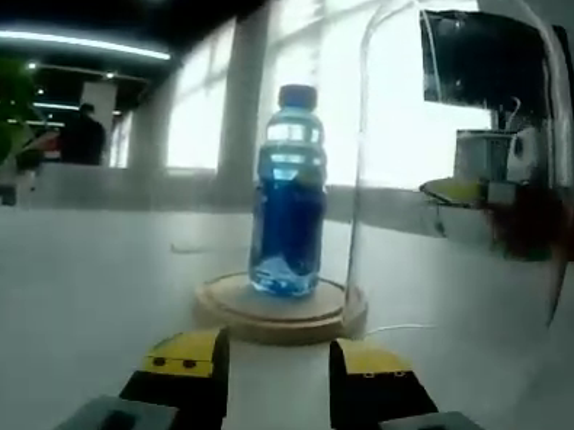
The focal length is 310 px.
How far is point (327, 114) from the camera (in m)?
1.857
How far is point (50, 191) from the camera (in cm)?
86.3
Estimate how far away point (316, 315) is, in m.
0.257
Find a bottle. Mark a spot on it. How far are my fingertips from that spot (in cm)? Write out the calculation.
Where the fingertips would meet: pixel (286, 324), depth ≈ 12.4 cm
Bottle: pixel (292, 157), depth ≈ 27.9 cm
Ahead = object depth − fingertip depth = 27.9 − 12.4 = 15.5 cm
Right of the fingertips ≈ 0.3 cm
Down from the fingertips ≈ -9.4 cm
Total distance = √(ahead² + right² + down²) = √(15.5² + 0.3² + (-9.4)²) = 18.1 cm
